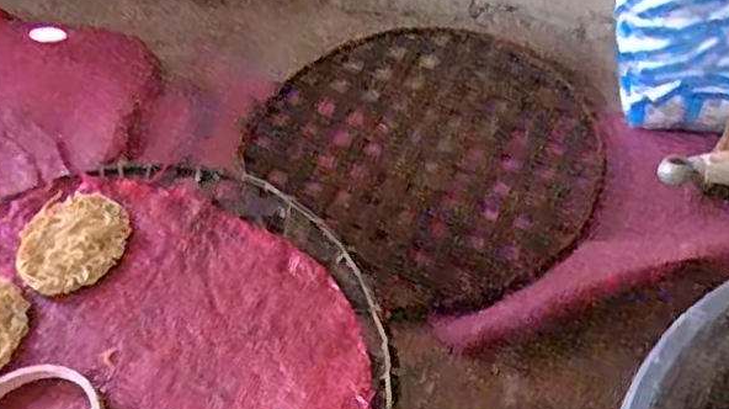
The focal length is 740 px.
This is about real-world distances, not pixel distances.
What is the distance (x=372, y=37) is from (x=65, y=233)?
540 millimetres

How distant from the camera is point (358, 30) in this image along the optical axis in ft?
3.11

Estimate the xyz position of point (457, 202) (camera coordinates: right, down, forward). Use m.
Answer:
(0.094, -0.002, 0.753)

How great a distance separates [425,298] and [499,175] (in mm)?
172

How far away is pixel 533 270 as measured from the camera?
68.3 centimetres

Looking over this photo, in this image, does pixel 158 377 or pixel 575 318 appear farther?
pixel 575 318

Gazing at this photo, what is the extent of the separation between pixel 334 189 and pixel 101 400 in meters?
0.39

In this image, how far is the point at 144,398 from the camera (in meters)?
0.44

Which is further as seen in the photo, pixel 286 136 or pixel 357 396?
pixel 286 136

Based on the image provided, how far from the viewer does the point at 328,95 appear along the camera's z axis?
0.88 m

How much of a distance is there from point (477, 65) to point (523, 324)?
350mm

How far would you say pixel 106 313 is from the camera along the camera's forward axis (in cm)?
47.8

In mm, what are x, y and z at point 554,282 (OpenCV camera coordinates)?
(172, 71, 670)

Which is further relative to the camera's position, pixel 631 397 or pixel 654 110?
pixel 654 110

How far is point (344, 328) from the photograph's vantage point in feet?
1.45

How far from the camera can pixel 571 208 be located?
724 millimetres

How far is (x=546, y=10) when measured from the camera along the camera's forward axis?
0.86 m

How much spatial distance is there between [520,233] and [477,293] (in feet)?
0.27

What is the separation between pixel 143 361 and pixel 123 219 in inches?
4.43

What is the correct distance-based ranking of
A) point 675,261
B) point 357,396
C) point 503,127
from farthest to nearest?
point 503,127 → point 675,261 → point 357,396

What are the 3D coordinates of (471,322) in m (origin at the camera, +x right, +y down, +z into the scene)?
(0.095, 0.105, 0.660)

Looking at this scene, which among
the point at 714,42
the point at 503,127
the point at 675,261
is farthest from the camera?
the point at 503,127

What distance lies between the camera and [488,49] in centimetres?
89.2
